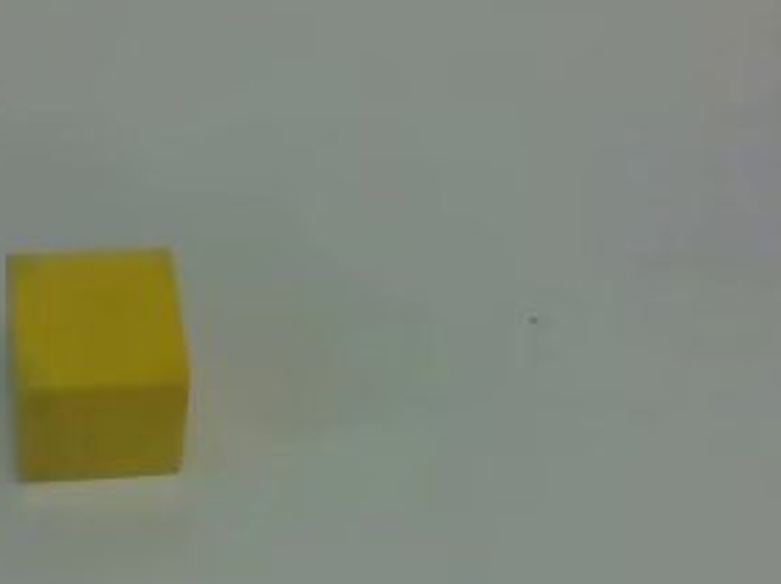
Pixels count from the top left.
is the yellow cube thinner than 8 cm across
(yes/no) Yes
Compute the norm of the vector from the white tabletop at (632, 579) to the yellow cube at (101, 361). Around 13.5 cm
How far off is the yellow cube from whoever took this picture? Around 37.7 cm
